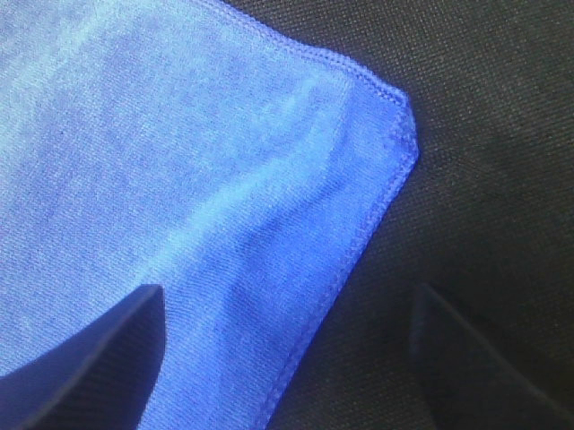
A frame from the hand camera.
Need to align with the black cloth at (x=479, y=224): what's my horizontal and vertical correction?
A. left: 7 cm, then up: 1 cm B. right: 7 cm, then up: 1 cm
B
Need to align with the royal-blue fuzzy rectangular microfibre towel at (x=218, y=160): what's my horizontal and vertical correction?
A. left: 2 cm, then up: 3 cm B. left: 2 cm, then down: 3 cm C. right: 2 cm, then up: 3 cm D. right: 2 cm, then down: 3 cm
A
Tell me the along-axis distance from the gripper's tips to the black cloth at (x=479, y=224).
A. 4 cm B. 2 cm
A
In this picture, how far from the camera is the royal-blue fuzzy rectangular microfibre towel at (x=218, y=160)?
A. 32 cm B. 64 cm C. 16 cm D. 127 cm
C
